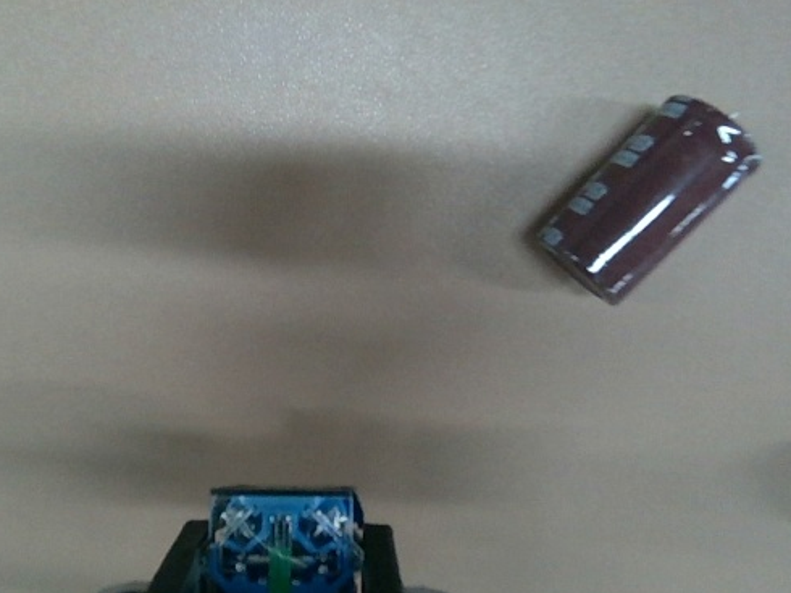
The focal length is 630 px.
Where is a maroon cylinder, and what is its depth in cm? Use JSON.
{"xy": [649, 194], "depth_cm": 16.1}
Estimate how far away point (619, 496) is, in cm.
21.6
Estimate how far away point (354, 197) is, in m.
0.186
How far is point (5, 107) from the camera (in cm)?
17.9
